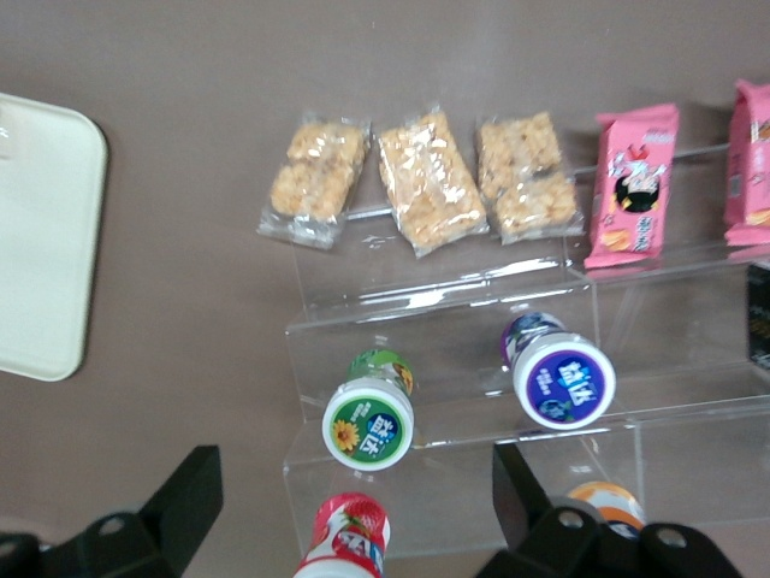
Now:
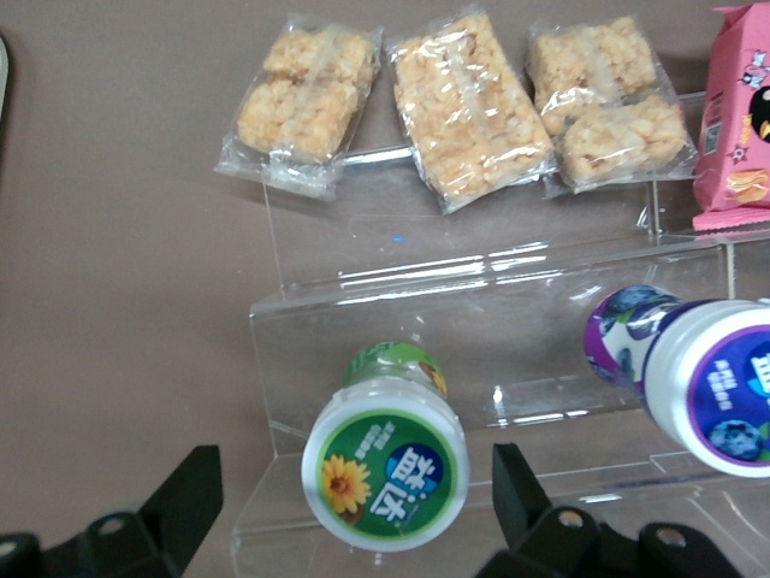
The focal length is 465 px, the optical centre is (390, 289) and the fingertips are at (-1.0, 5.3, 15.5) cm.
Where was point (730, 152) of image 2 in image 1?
[602, 219]
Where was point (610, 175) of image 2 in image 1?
[525, 232]
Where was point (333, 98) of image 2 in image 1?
[336, 179]
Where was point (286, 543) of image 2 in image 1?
[316, 468]
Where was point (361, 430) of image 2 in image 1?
[353, 406]
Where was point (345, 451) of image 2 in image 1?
[345, 418]
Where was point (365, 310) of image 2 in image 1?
[360, 327]
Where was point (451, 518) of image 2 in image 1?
[403, 453]
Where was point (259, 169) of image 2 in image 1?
[287, 229]
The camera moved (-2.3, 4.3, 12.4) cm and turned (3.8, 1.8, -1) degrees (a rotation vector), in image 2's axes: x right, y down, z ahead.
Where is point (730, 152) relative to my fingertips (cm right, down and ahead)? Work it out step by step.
In image 1: (602, 219)
Lens distortion: small
With the camera's turn undone = (602, 219) rotated by (-3.8, -1.8, 1) degrees = (584, 255)
Parallax in x = 584 - 730 = -146 px
Pixels from centre = 584 - 390 = 194 px
Depth = (focal length · move right - pixels from centre · move ahead) / parallax = (465 · (-2.3) - 194 · 12.4) / (-146) = (-1069.5 - 2405.6) / (-146) = -3475.1 / (-146) = 23.8 cm
Right of the camera ≈ 17.7 cm
Down from the camera ≈ -7.1 cm
From the fingertips = (right, down, depth) - fingertips = (17.7, -7.1, 23.8) - (-1.0, 5.3, 15.5) = (18.7, -12.4, 8.3) cm
Is that point where the fingertips would close? no
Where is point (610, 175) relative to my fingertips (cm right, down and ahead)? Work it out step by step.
In image 1: (525, 232)
Lens distortion: small
With the camera's turn undone = (525, 232) rotated by (-3.8, -1.8, 1) degrees = (509, 266)
Parallax in x = 509 - 610 = -101 px
Pixels from centre = 509 - 390 = 119 px
Depth = (focal length · move right - pixels from centre · move ahead) / parallax = (465 · (-2.3) - 119 · 12.4) / (-101) = (-1069.5 - 1475.6) / (-101) = -2545.1 / (-101) = 25.2 cm
Right of the camera = (x - centre x) · depth / focal length = (610 - 390) · 25.2 / 465 = 11.9 cm
Down from the camera = (y - centre y) · depth / focal length = (175 - 289) · 25.2 / 465 = -6.2 cm
From the fingertips = (right, down, depth) - fingertips = (11.9, -6.2, 25.2) - (-1.0, 5.3, 15.5) = (12.9, -11.5, 9.7) cm
Is that point where the fingertips would close? no
